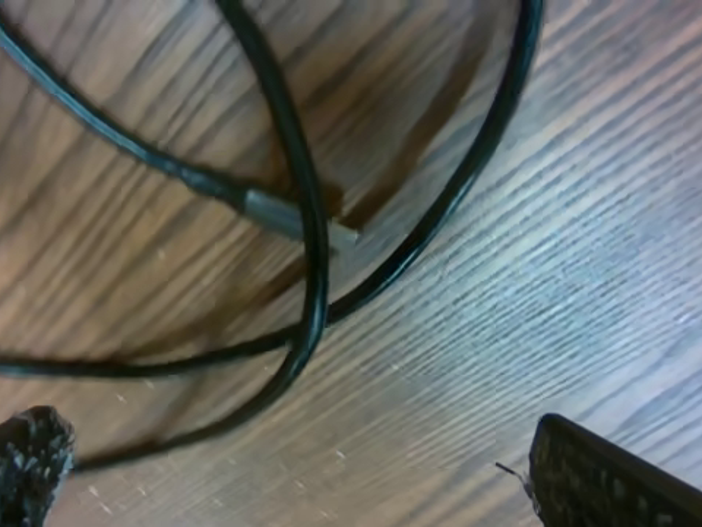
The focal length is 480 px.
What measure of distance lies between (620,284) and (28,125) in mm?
159

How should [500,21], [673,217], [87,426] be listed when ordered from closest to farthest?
[500,21], [673,217], [87,426]

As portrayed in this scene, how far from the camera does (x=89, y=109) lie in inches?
4.25

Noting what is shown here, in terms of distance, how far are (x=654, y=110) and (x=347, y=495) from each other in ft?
0.49

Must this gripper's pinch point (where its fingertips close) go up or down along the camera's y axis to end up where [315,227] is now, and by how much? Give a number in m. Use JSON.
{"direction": "up", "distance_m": 0.043}

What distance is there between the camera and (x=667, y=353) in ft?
0.48

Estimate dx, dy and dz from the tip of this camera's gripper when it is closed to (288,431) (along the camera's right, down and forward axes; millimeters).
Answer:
(-11, 22, 64)

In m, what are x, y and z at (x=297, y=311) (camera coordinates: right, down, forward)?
(-0.016, 0.014, 0.136)

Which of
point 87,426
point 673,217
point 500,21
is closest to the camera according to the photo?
point 500,21

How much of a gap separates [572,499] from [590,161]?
0.07 metres

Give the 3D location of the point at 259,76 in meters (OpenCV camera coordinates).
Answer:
(-0.021, -0.042, 0.106)

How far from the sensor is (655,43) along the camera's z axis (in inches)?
4.21

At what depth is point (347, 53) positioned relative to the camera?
10.6cm

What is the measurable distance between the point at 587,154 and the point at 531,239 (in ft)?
0.08

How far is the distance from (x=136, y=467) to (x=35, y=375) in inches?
1.98

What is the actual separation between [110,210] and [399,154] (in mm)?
77

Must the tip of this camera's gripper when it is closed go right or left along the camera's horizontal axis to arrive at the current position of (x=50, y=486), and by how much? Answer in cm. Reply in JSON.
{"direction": "left", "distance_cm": 4.8}

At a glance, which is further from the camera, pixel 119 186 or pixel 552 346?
pixel 552 346

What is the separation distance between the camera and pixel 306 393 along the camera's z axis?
151mm

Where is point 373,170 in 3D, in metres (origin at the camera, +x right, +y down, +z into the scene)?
(0.005, -0.023, 0.118)

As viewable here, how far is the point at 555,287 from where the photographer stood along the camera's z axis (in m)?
0.13

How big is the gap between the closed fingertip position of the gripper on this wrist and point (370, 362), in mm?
53

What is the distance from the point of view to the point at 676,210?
12.5 centimetres

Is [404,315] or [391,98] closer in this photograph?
[391,98]

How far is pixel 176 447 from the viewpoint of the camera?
0.16 meters

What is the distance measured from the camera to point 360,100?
0.11 metres

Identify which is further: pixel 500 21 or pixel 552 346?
pixel 552 346
